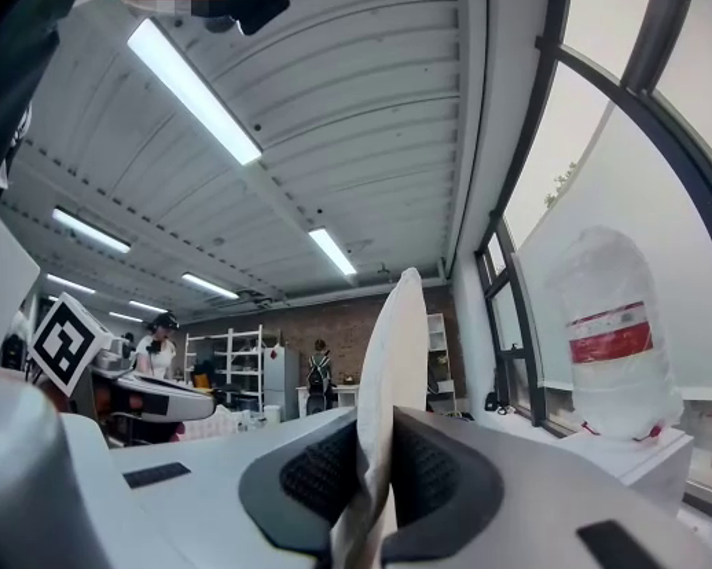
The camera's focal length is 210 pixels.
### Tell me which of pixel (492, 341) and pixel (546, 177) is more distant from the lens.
Pixel (492, 341).

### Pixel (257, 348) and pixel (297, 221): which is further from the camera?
Pixel (257, 348).

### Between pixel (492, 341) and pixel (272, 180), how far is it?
Roughly 3.40m.

